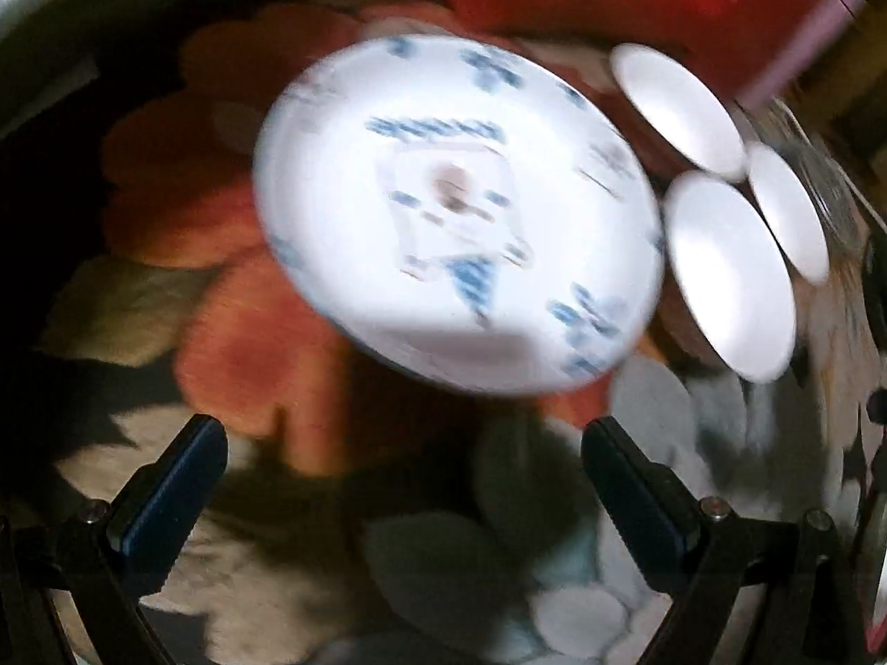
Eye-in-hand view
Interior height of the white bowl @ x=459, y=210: 1.2 inches
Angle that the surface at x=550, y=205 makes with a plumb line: 88°
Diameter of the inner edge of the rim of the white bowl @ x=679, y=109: 3.8 inches
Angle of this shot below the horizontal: 70°
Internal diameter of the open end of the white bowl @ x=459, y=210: 6.9 inches
